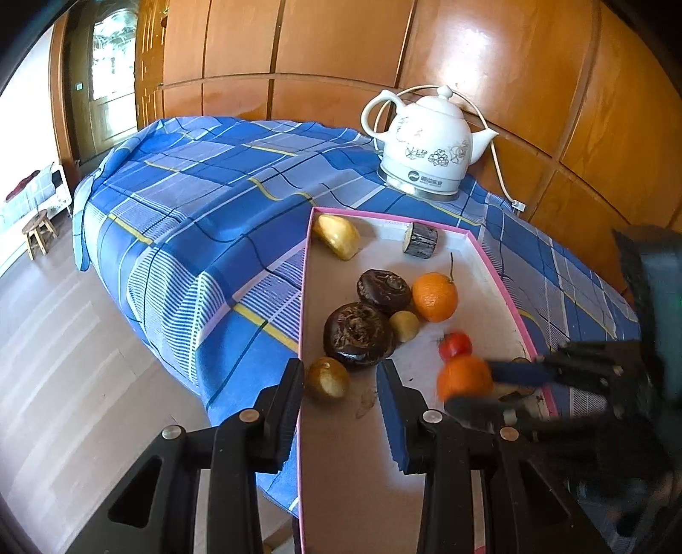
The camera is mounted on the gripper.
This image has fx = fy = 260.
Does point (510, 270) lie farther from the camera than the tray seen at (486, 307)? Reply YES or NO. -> YES
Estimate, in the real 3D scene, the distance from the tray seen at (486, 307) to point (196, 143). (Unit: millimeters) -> 669 millimeters
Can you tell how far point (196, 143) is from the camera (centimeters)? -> 48 centimeters
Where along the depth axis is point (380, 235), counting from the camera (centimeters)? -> 28 centimeters
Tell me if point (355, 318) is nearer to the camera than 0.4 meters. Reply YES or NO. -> YES
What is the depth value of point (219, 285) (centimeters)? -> 19 centimeters
